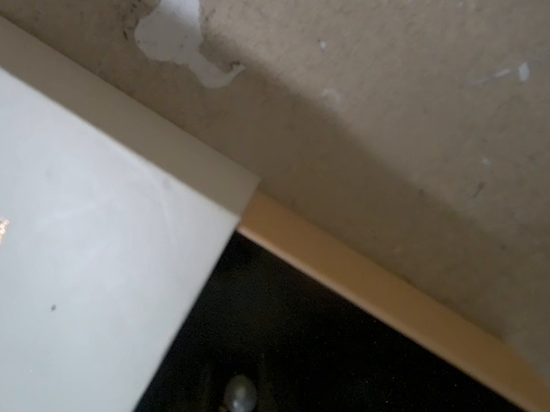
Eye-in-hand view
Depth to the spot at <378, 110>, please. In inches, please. approximately 3.9 in
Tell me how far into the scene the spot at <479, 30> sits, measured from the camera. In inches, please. approximately 3.7 in
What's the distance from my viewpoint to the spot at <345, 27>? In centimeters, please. approximately 9.6 cm
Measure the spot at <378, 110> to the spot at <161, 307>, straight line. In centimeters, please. approximately 6.8 cm
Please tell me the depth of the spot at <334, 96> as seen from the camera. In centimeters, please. approximately 10.0 cm
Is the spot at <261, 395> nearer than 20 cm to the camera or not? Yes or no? yes
